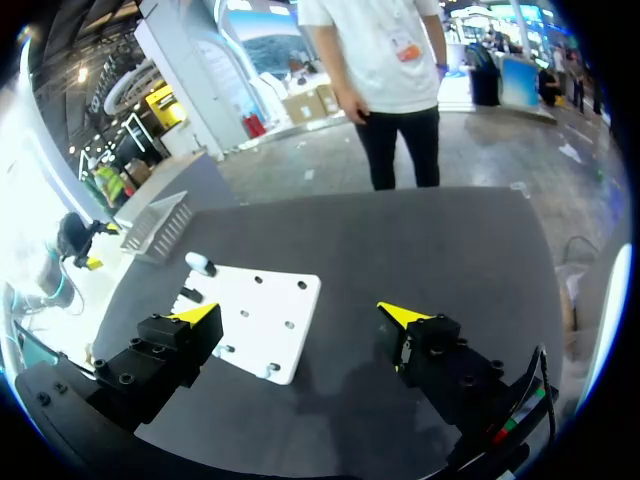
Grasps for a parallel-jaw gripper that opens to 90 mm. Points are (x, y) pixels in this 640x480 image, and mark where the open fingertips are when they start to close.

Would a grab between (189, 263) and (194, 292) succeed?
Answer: No

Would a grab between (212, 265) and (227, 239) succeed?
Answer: No

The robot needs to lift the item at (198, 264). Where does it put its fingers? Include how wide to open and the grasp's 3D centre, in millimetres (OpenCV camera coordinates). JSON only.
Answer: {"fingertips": [[193, 279], [209, 254]], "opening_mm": 60, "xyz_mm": [-208, 65, 375]}

